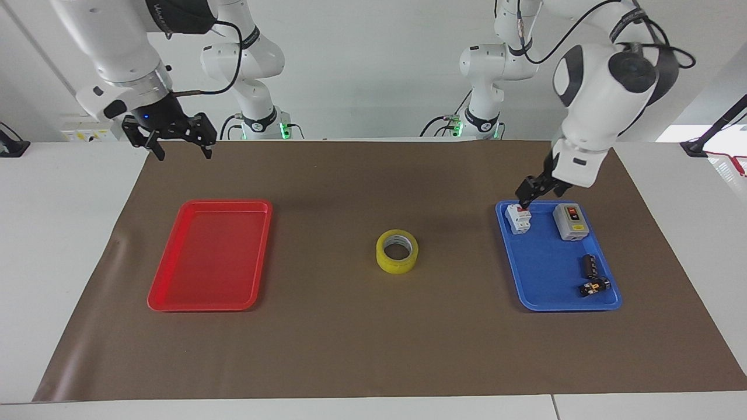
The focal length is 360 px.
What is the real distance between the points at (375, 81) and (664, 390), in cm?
156.0
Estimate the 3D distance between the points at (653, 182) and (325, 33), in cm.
137.0
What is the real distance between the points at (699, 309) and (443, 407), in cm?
72.2
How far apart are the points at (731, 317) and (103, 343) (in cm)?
154.4
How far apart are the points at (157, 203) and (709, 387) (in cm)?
149.4
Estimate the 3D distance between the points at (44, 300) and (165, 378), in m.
0.40
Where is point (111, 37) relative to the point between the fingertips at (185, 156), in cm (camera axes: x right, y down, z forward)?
3.6, -11.6, -25.3
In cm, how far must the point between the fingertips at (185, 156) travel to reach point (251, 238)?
34.4
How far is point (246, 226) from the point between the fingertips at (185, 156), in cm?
34.6
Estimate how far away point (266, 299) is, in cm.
90.5
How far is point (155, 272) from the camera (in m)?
0.92
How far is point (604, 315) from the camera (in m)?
0.90
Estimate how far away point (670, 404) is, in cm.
78.9
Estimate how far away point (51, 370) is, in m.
0.80
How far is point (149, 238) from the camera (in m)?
1.00
